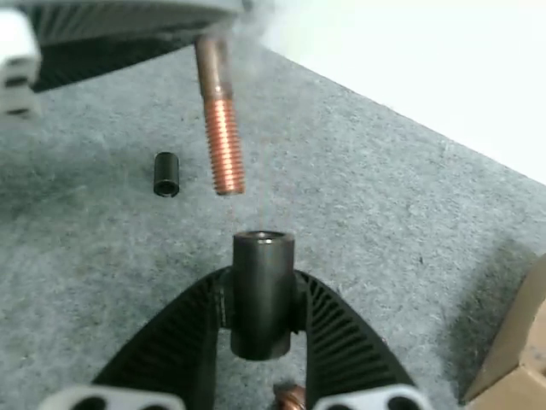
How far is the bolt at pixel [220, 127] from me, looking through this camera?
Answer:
The distance from the camera to the bolt at pixel [220, 127] is 0.112 metres.
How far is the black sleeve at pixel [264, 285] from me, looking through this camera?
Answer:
The distance from the camera to the black sleeve at pixel [264, 285] is 0.116 metres.
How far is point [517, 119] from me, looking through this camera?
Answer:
The distance from the camera to point [517, 119] is 0.389 metres.
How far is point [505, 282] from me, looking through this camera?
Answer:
The distance from the camera to point [505, 282] is 0.283 metres.
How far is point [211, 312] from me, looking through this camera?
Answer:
The distance from the camera to point [211, 312] is 0.107 metres.
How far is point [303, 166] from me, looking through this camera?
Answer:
The distance from the camera to point [303, 166] is 0.338 metres.
